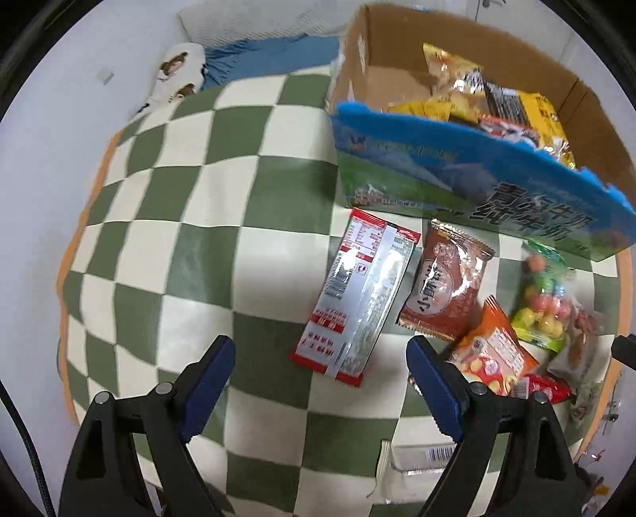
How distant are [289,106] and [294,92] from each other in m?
0.027

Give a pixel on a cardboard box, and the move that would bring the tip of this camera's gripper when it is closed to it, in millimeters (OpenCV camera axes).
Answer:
[469, 186], offset (84, -80, -21)

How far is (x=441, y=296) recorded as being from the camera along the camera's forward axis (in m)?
0.158

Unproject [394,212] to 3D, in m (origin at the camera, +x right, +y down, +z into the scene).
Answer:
(0.059, -0.042, 0.175)

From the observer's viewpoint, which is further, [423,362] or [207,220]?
[207,220]

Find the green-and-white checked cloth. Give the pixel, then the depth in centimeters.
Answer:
[198, 238], 19.1 centimeters

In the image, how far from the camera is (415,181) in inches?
4.84

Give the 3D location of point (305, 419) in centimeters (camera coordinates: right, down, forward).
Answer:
(-0.9, 11.7, 16.1)

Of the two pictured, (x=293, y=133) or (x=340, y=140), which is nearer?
(x=340, y=140)

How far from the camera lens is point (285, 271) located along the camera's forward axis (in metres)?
0.175

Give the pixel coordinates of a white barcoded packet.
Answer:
(421, 465)

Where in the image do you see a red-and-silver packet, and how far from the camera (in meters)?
(357, 298), 0.166 meters

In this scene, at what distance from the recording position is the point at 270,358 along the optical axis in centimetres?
16.8

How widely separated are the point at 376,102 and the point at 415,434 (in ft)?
1.043

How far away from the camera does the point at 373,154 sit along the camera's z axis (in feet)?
0.348

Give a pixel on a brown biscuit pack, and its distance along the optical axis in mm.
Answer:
(445,286), 159 mm

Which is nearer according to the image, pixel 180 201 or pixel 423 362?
pixel 423 362

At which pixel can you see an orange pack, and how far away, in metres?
(493, 353), 0.142 metres

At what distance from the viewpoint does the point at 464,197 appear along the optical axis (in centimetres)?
12.4

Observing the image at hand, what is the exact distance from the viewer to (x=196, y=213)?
19.7 centimetres

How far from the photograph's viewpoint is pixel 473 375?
0.466 feet

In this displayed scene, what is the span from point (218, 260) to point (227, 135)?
12.7cm

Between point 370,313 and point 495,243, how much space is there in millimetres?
122
